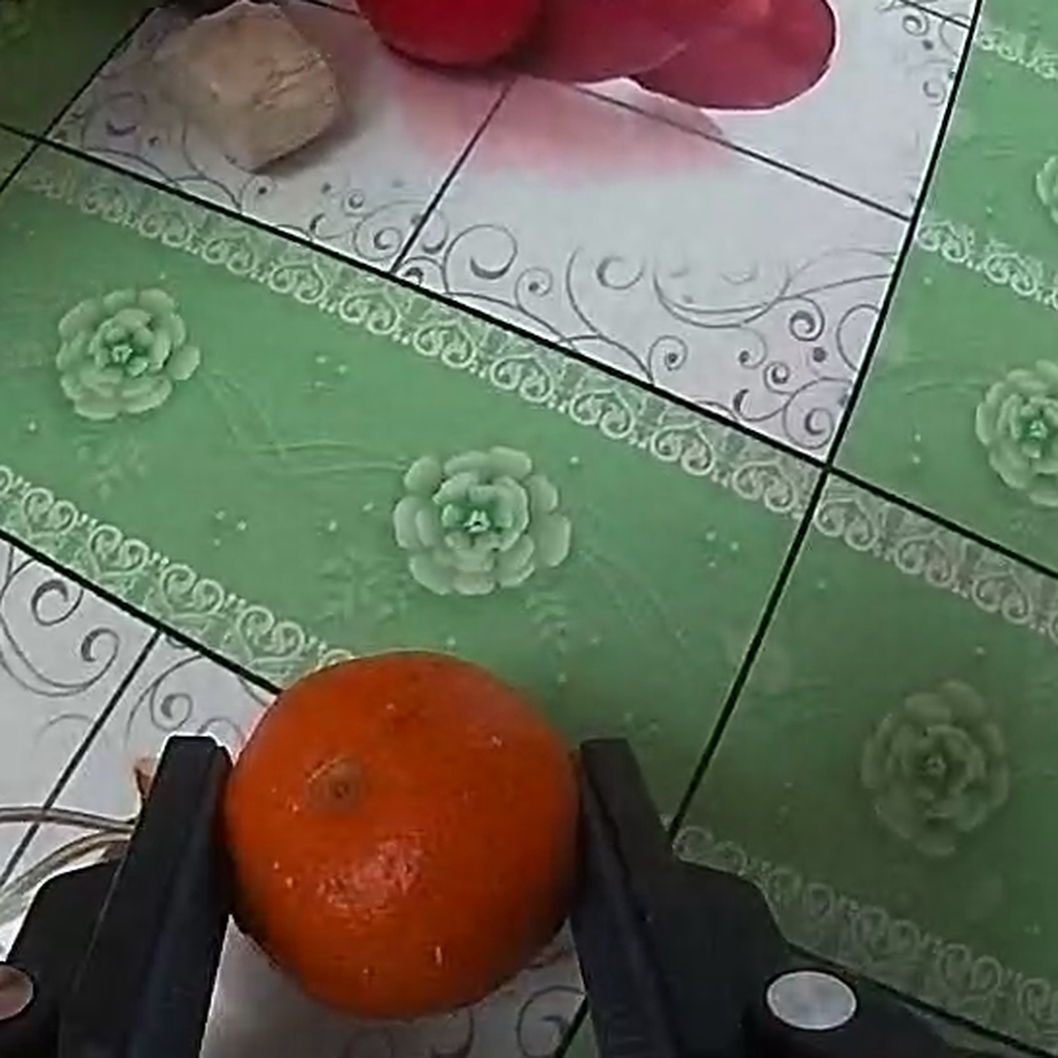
Do you know how wide the orange tangerine is? (in cm) Round it. Use a full sentence.
=> The true width of the orange tangerine is 3 centimeters.
Can you estimate how far the tan cube seen at (248, 74) is from the orange tangerine seen at (398, 832)? (in cm) Round it. Use a full sentence.
=> The orange tangerine and the tan cube are 11 centimeters apart.
Camera distance of the tan cube? (in cm) Round it. Use a full sentence.
=> Along the camera's viewing axis, the tan cube is 16 centimeters out.
Where along the depth axis is the orange tangerine, counting from the camera? (in cm) Round it. Use a full sentence.
=> The orange tangerine lies at roughly 9 centimeters from the camera.
